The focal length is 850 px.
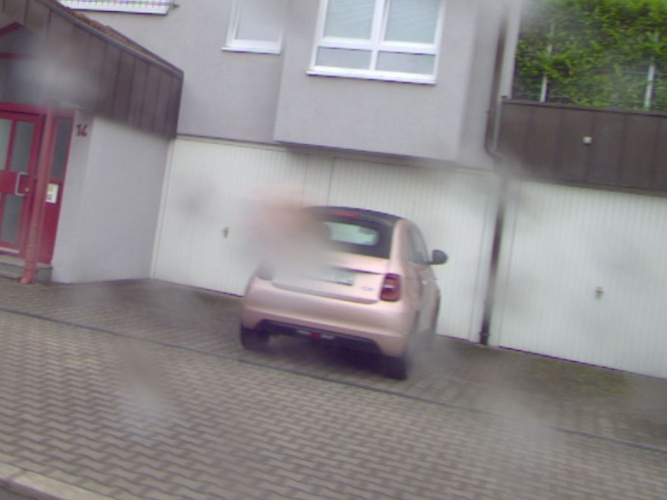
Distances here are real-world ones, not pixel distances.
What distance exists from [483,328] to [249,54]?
5.29 m

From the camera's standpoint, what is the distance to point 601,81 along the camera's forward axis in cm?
1235

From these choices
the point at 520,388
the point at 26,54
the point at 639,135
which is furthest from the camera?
the point at 26,54

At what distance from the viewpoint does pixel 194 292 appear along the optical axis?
12.9 m

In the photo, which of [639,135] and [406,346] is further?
[639,135]

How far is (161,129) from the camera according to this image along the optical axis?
13.0m

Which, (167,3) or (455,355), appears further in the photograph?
(167,3)

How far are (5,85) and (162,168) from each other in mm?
2801

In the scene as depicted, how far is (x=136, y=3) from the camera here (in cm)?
1369

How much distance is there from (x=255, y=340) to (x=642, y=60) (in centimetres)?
718

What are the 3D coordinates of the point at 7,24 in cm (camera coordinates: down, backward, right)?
(-315, -1162, -474)

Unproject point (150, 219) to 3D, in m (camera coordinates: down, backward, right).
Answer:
(-0.48, -13.38, -2.96)

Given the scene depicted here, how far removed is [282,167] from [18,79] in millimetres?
4665

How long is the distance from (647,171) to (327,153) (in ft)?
14.1

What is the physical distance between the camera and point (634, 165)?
11672 millimetres

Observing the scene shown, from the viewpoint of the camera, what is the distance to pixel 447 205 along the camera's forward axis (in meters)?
12.4

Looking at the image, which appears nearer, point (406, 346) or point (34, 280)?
point (406, 346)

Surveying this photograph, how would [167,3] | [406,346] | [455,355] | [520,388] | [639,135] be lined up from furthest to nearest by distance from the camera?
1. [167,3]
2. [639,135]
3. [455,355]
4. [520,388]
5. [406,346]

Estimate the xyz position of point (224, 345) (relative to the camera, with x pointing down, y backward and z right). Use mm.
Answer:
(900, -8370, -1095)

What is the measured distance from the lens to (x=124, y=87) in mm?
11697

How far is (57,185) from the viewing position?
1150 cm

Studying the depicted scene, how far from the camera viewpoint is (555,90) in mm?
12535

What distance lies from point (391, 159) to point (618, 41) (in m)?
3.45
